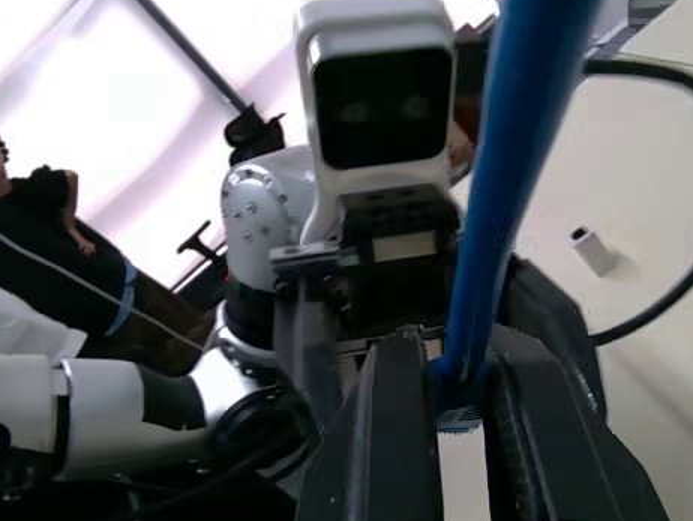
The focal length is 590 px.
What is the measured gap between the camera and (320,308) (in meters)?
0.17

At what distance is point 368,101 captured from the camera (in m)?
0.17

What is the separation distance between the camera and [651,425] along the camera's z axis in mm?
280

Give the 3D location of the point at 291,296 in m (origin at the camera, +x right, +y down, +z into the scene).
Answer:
(-0.016, 0.011, 0.182)

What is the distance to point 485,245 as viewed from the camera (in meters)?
0.06

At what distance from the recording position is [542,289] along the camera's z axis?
0.16 metres

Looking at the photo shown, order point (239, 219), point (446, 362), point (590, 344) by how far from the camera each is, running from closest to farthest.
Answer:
point (446, 362)
point (590, 344)
point (239, 219)

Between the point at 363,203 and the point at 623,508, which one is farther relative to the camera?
the point at 363,203

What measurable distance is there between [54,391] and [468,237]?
0.31 meters

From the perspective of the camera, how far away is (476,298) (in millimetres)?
69

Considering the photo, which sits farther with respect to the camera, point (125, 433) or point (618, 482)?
point (125, 433)

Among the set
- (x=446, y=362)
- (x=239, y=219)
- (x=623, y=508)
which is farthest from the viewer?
(x=239, y=219)

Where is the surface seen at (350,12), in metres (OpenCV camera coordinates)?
(0.001, -0.064, 0.157)

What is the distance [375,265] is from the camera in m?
0.18

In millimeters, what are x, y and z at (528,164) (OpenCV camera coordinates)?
(18, -9, 56)

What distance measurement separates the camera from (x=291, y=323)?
17.3 cm

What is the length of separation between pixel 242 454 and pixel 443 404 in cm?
29.5

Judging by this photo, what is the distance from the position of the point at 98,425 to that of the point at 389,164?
0.23 m

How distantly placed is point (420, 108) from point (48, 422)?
0.843 feet

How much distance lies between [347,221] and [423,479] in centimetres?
13.2

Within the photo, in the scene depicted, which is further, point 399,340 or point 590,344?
point 590,344

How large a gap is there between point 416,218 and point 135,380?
233 mm

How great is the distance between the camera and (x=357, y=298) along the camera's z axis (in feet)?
0.60
